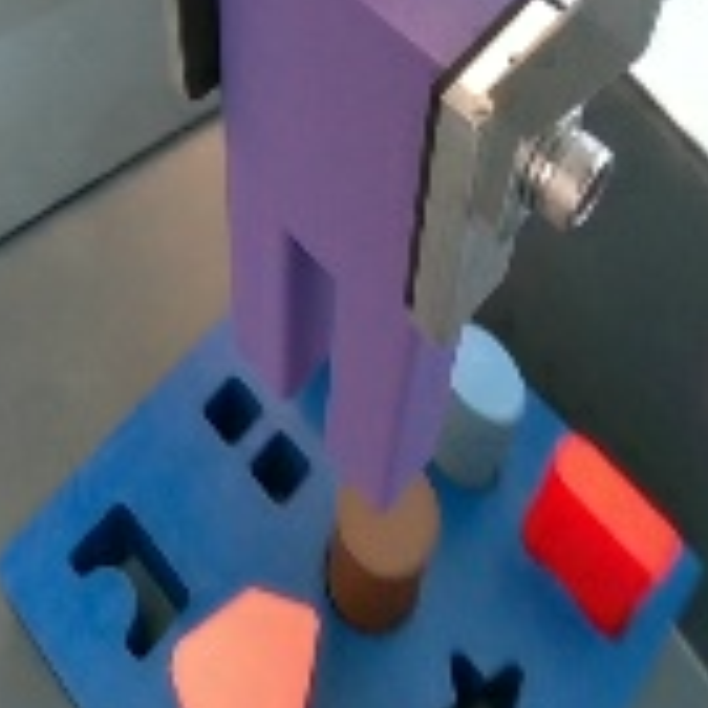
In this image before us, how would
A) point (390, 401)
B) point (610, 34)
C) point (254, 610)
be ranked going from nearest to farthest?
point (610, 34), point (390, 401), point (254, 610)

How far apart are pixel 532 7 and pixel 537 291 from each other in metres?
0.334

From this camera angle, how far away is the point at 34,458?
425mm

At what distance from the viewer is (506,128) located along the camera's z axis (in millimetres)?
109

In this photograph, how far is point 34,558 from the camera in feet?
1.158

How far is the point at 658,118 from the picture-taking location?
372mm

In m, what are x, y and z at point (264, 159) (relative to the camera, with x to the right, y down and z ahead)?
(-0.018, -0.028, 0.159)

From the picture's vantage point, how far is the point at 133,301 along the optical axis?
0.471 meters

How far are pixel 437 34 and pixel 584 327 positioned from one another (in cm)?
32.9

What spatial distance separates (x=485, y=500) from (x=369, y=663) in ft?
0.264

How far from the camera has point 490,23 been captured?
0.117 metres

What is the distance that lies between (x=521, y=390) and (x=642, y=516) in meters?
0.060

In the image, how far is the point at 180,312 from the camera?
472 mm

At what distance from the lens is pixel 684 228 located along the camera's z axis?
0.374 metres

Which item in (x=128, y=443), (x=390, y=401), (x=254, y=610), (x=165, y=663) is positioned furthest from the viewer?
(x=128, y=443)

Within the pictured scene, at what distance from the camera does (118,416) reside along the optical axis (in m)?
0.441

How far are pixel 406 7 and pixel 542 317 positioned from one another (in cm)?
34.0

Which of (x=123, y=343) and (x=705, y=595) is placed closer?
(x=705, y=595)

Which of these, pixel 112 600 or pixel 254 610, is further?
pixel 112 600

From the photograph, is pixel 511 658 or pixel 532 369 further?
pixel 532 369

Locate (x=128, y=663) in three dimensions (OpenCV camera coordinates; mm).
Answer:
(-95, 98, 340)

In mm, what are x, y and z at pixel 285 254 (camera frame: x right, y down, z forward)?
(-15, -16, 172)

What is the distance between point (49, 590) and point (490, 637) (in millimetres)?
192
